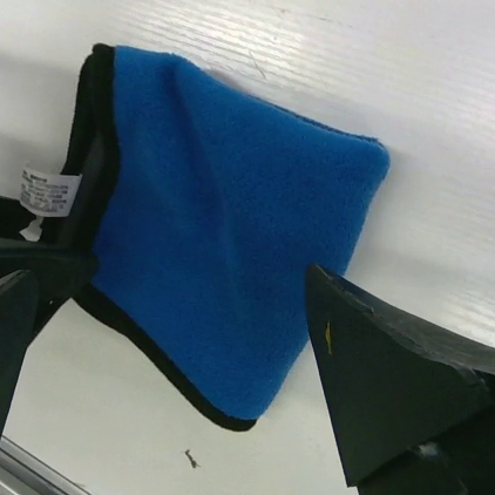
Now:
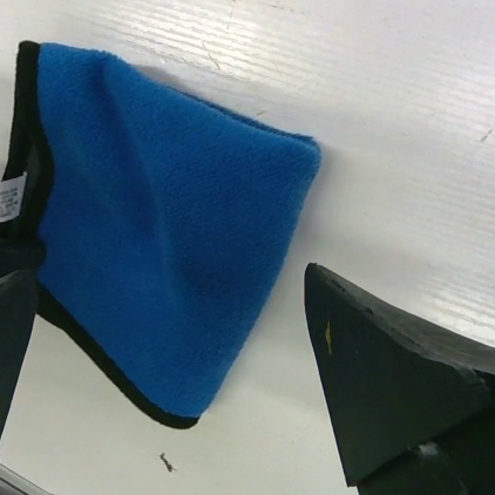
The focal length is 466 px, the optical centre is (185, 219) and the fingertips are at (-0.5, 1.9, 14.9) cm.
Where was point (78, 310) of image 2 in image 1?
[136, 312]
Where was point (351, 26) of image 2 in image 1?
[399, 41]
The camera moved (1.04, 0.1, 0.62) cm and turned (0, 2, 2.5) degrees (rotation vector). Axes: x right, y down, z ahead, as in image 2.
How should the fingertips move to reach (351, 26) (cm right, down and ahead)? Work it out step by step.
Same point in image 1: (399, 41)
Lens distortion: small
With the camera's turn undone = (399, 41) rotated by (0, -2, -2.5) degrees = (372, 35)
Shift in x = 372 - 351 = 21 px
Pixels from centre = 372 - 185 = 187 px
Depth = (focal length · move right - pixels from centre · move ahead) / shift = (466 · 1.04 - 187 · 0.62) / 21 = (484.64 - 115.94) / 21 = 368.7 / 21 = 17.6 cm
Right of the camera = (x - centre x) · depth / focal length = (351 - 185) · 17.6 / 466 = 6.3 cm
Down from the camera = (y - centre y) · depth / focal length = (26 - 219) · 17.6 / 466 = -7.3 cm
Offset = (right, down, depth) - fingertips = (6.3, -7.3, 17.6) - (-0.5, 1.9, 14.9) = (6.8, -9.2, 2.7) cm
Is that point where the fingertips would close? no
